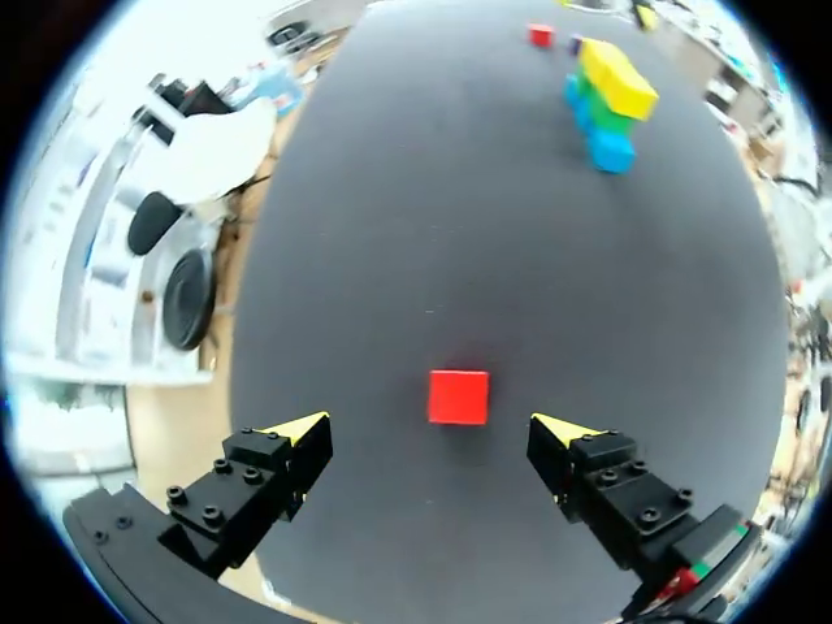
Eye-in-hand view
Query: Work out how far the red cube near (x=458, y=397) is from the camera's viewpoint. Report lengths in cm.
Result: 14.9 centimetres
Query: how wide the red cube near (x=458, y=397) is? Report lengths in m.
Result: 0.034 metres
